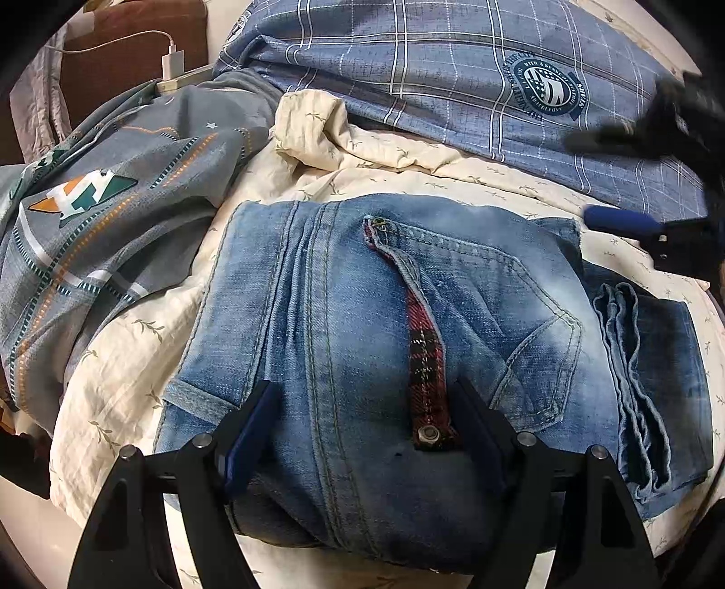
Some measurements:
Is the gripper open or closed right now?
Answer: It is open.
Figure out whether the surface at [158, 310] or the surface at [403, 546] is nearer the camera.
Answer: The surface at [403, 546]
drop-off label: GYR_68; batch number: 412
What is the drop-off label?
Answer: The drop-off label is GYR_68.
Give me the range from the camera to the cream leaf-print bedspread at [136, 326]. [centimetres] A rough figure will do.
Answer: 17 cm
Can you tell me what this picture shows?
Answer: A black gripper reaches over a folded pair of blue denim jeans lying on a cream bedspread with a leaf print, with a patterned grey cloth and a blue plaid cloth nearby.
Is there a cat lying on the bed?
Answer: No, there is no cat in view.
